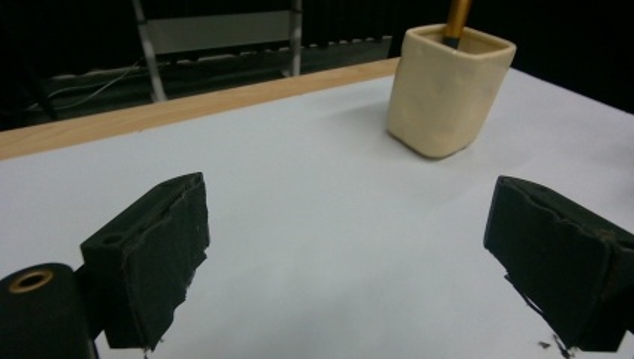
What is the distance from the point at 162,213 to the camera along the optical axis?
0.073 meters

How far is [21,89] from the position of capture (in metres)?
1.360

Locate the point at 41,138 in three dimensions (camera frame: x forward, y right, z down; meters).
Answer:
(0.346, -0.297, -0.045)

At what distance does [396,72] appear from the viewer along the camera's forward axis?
32.8cm

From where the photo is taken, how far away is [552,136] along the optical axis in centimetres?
40.4

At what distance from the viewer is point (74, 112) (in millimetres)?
1524

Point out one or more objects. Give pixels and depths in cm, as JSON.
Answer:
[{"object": "cup", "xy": [449, 87], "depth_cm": 28.6}]

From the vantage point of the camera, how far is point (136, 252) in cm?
6.2

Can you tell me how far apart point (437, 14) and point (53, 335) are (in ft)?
5.424

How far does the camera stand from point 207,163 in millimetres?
307

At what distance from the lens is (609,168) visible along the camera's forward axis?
35.8 centimetres

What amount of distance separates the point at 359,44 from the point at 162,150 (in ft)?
8.456

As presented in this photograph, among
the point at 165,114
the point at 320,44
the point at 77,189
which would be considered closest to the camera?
the point at 77,189

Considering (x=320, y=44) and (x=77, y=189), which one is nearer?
(x=77, y=189)

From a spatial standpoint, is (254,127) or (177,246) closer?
(177,246)

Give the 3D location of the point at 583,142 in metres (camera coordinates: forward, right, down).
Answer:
(0.397, 0.329, -0.046)

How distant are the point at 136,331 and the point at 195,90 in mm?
1899

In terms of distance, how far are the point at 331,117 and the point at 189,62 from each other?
6.397ft
